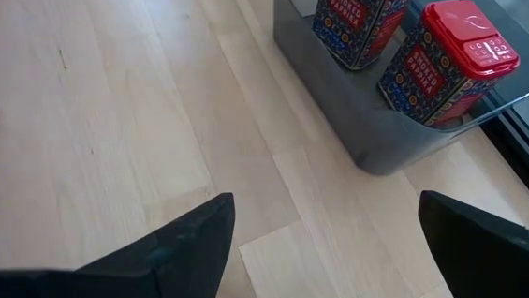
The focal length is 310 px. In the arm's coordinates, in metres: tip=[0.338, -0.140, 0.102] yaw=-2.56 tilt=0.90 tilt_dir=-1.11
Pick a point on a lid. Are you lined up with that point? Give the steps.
Lid: pixel (467, 35)
Where the gripper would land if lowered straight down: (285, 267)
Gap right in the picture ≈ 0.105 m
Gap up in the picture ≈ 0.132 m
Picture right, in the arm's axes = (cos(yaw), sin(yaw)) = (cos(-2.56), sin(-2.56)) = (-0.836, -0.549)
Picture up, in the arm's axes = (-sin(yaw), cos(yaw)) = (0.549, -0.836)
Move = gap right × picture right + gap up × picture up = 0.105 × (-0.836, -0.549) + 0.132 × (0.549, -0.836) = (-0.015, -0.168) m
Target = tip + move = (0.338, -0.140) + (-0.015, -0.168) = (0.323, -0.308) m
Length of the move = √((-0.015)² + (-0.168)²) = 0.169 m
Lined up (within 0.02 m)? 0.169 ≥ 0.02, so no
